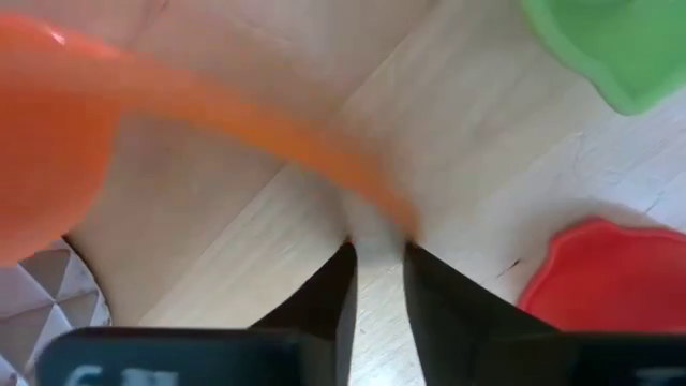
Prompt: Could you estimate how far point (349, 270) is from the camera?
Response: ~8.5 cm

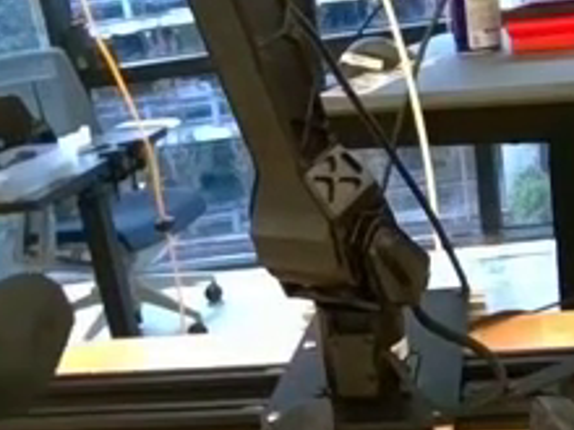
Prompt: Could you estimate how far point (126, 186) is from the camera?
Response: ~240.9 cm

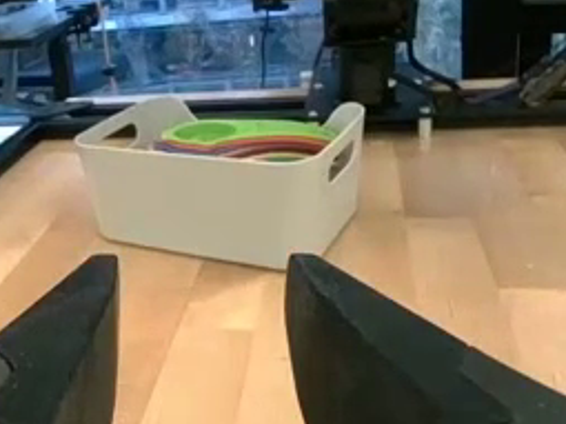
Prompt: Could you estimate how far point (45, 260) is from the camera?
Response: ~52.4 cm

